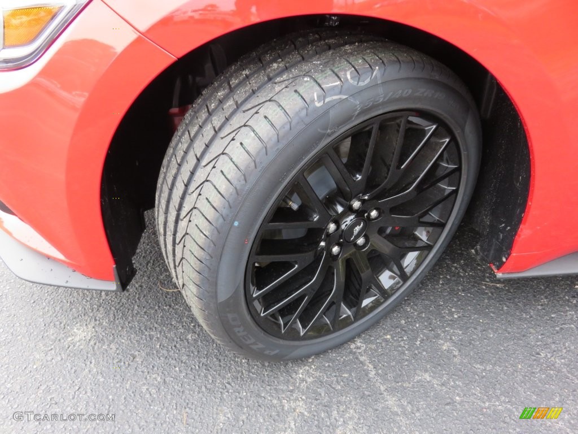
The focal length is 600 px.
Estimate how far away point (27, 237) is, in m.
1.24
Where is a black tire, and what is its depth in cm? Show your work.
Position in the image: (270, 157)
Opposite edges: (177, 282), (406, 48)
Span in pixels = √((406 − 177)² + (282 − 48)²) = 327 px
Physical span ≈ 60.0 cm
Depth = focal length × physical span ÷ span in pixels = 600 × 60.0 ÷ 327 = 110.1 cm
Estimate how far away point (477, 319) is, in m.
1.49
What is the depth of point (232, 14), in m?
0.96
